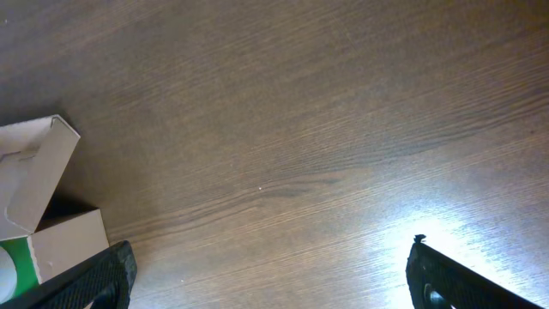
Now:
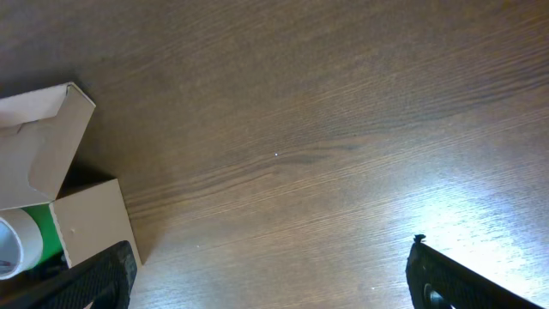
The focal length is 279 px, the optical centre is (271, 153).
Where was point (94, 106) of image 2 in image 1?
[79, 137]
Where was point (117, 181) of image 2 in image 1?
[99, 212]
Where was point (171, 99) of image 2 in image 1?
[158, 134]
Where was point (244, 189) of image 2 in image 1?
[229, 222]
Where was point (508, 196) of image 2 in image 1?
[478, 226]
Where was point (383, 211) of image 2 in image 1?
[364, 243]
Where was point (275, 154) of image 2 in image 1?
[259, 187]
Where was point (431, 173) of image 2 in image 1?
[407, 206]
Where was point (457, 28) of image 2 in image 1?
[424, 73]
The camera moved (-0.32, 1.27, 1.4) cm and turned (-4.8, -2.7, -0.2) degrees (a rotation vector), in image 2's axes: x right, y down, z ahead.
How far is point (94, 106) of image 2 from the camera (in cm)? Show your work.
In image 1: (79, 137)
Lens distortion: small
Without the rotation = (79, 137) rotated by (4.8, 2.7, 0.2) degrees = (96, 114)
Disparity in y = 114 - 106 = 8 px, too small to triangulate
Depth ≈ 36.7 cm
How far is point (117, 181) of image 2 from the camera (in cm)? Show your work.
In image 1: (99, 212)
Lens distortion: small
Without the rotation = (99, 212) rotated by (4.8, 2.7, 0.2) degrees = (119, 186)
Disparity in y = 186 - 181 = 5 px, too small to triangulate
Depth ≈ 37.9 cm
